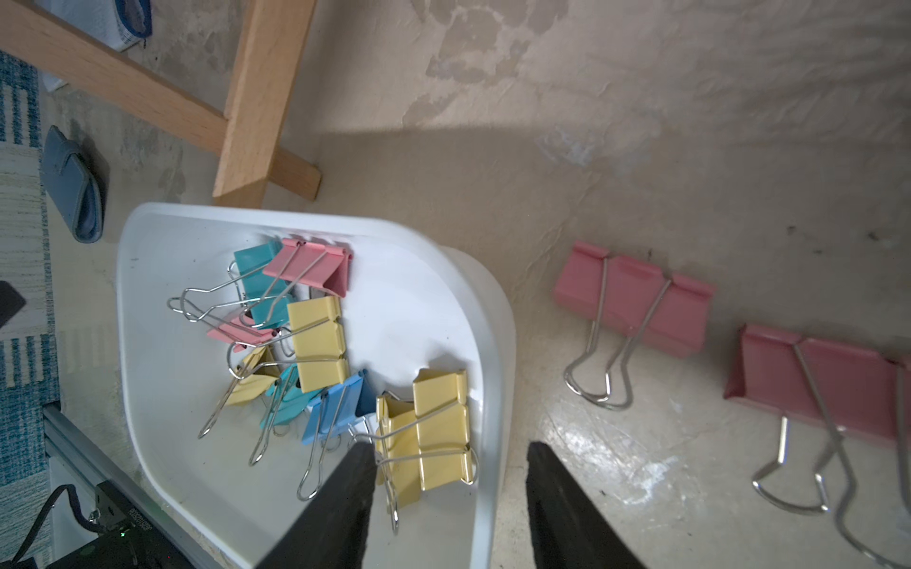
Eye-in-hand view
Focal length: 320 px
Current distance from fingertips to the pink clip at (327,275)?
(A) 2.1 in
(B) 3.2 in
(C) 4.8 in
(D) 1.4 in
C
